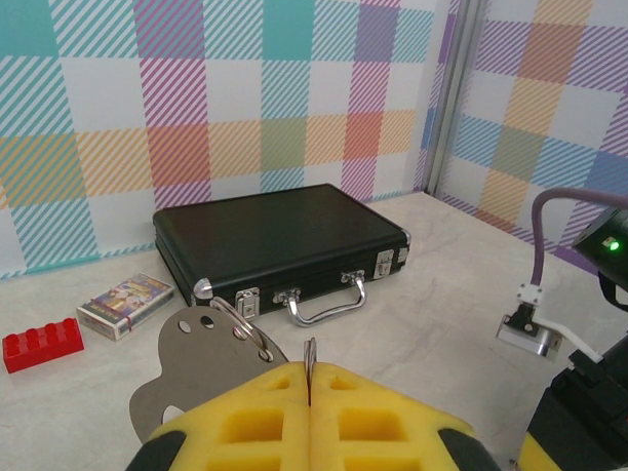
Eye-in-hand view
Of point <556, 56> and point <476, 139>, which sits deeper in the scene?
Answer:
Point <476, 139>, it's more distant.
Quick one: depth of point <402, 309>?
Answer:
19.9 inches, roughly.
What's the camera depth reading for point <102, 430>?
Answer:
12.9 inches.
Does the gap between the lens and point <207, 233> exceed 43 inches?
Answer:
No.
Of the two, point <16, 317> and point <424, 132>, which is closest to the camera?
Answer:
Point <16, 317> is the nearer one.
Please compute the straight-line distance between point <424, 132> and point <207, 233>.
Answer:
I'd say 22.3 inches.
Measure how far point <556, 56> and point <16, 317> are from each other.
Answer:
Close to 34.2 inches.
